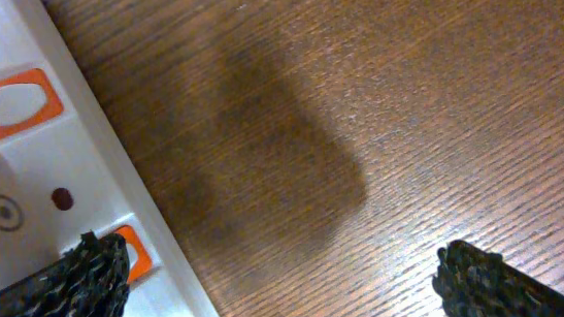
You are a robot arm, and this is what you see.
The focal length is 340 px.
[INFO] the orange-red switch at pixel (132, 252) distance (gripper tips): 0.048 metres
